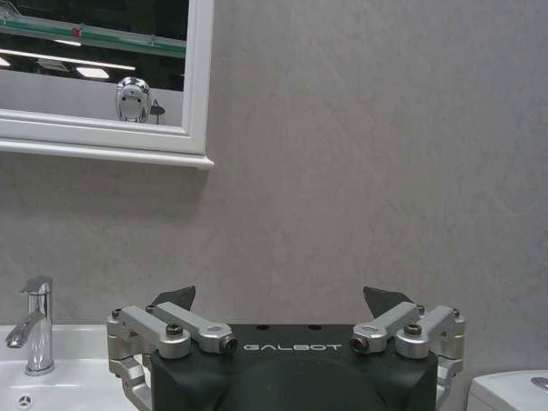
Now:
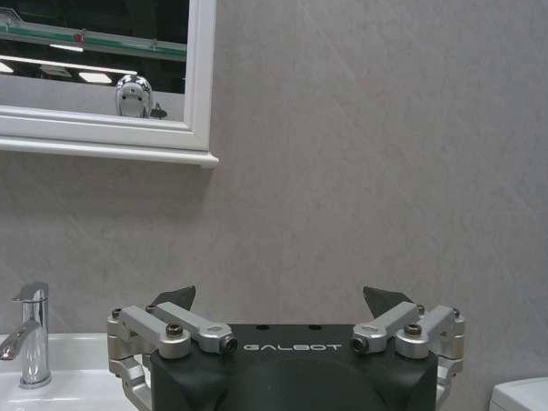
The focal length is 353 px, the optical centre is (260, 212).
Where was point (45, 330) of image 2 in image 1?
[50, 321]
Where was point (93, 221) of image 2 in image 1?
[94, 219]
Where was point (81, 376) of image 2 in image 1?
[82, 365]
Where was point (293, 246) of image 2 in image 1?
[284, 245]
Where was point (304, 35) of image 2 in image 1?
[298, 44]
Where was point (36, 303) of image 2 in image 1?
[41, 295]
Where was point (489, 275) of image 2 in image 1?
[470, 274]
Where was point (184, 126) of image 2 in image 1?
[182, 131]
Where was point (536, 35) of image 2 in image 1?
[518, 47]
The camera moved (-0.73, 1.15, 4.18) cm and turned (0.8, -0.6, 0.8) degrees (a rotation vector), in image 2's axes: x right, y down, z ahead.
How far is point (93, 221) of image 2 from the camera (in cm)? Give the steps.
Same point in image 1: (94, 219)
Lens distortion: small
With the camera's turn undone = (94, 219) rotated by (-0.8, 0.6, -0.8) degrees = (99, 226)
Disparity in x = 99 - 93 = 6 px, too small to triangulate
Estimated depth ≈ 70.5 cm
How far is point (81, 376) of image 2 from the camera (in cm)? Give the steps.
Same point in image 1: (82, 365)
Lens distortion: small
With the camera's turn undone = (82, 365) rotated by (-0.8, 0.6, -0.8) degrees = (88, 373)
Disparity in x = 88 - 81 = 7 px, too small to triangulate
Estimated depth ≈ 68.7 cm
